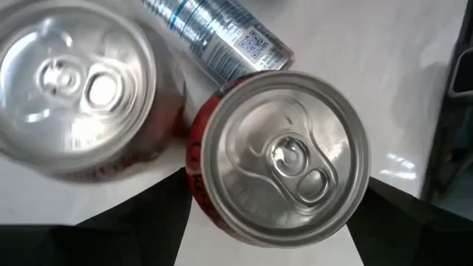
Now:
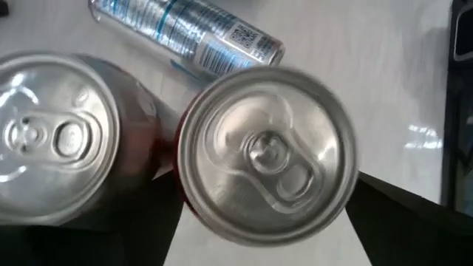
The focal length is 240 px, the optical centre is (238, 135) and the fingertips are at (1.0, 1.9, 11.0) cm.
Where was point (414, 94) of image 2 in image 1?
[403, 123]
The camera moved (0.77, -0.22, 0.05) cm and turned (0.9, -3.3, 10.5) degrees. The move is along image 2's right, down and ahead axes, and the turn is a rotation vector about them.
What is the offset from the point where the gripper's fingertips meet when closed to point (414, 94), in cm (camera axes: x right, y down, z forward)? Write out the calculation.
In image 1: (403, 123)
Lens distortion: small
Corrected for the turn = (403, 123) rotated by (-0.9, 3.3, -10.5) degrees = (419, 94)
Disparity in x = 419 − 414 = 5 px, too small to triangulate
Estimated depth ≈ 20.0 cm
Right of the camera ≈ 14.8 cm
Down from the camera ≈ -3.5 cm
Offset = (right, down, depth) − fingertips = (14.8, -3.5, 20.0) − (1.0, 1.9, 11.0) = (13.8, -5.4, 9.0) cm
Between the fingers? no
